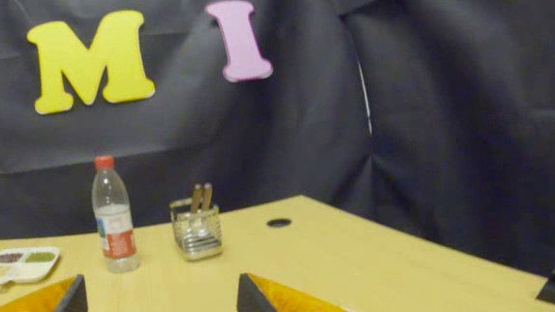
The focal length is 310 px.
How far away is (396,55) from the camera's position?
92.7 cm

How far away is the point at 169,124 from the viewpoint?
2.865 ft

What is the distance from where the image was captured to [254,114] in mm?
1003

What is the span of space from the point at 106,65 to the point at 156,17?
244 millimetres

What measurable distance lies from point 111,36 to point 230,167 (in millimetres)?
599

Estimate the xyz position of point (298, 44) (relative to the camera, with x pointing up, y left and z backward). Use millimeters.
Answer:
(435, -96, -1026)

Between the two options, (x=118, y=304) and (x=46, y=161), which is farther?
(x=46, y=161)

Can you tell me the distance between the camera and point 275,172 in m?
1.050

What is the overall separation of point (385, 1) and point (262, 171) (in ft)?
2.572

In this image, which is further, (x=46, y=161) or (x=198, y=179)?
(x=198, y=179)

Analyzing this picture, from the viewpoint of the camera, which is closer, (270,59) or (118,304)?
(118,304)

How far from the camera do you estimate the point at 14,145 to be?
64.4 cm

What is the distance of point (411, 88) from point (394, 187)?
15.00 inches

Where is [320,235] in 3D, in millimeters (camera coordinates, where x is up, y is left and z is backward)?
(-177, -93, -599)

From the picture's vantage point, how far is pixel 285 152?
1.052m

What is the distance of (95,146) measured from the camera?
77.2 centimetres

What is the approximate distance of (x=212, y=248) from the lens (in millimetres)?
536
